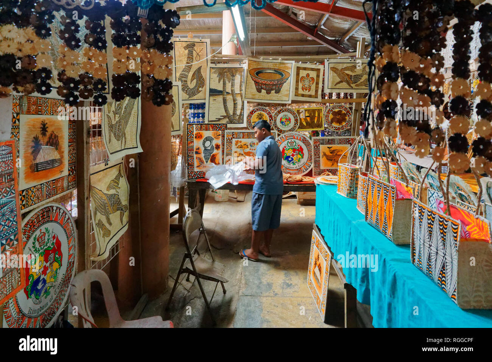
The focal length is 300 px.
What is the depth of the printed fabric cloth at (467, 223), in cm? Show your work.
Opposite edges: (437, 209), (490, 233)
Physical size ≈ 27.6 cm
Size in the image = √((490 − 437)² + (233 − 209)²) = 58 px
Distance from the camera = focal length × physical size / size in the image = 300 × 27.6 / 58 = 142.8 cm
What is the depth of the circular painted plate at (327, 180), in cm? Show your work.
Opposite edges: (314, 179), (337, 180)
Physical size ≈ 29.0 cm
Size in the image = √((337 − 314)² + (180 − 179)²) = 23 px
Distance from the camera = focal length × physical size / size in the image = 300 × 29.0 / 23 = 378.3 cm
